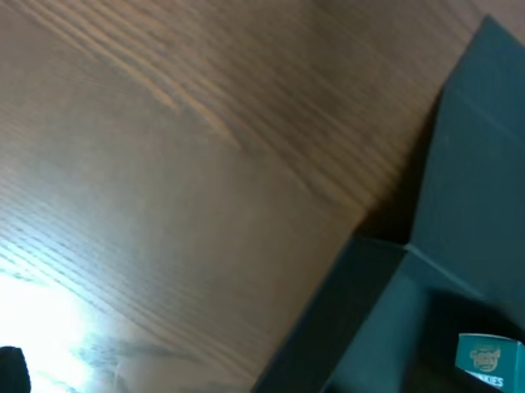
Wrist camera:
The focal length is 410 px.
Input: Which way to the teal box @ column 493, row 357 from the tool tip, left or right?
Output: right
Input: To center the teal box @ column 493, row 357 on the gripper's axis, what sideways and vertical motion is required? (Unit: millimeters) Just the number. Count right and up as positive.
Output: 234, -172
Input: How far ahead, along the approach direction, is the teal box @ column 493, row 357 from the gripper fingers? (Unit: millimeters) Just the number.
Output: 182
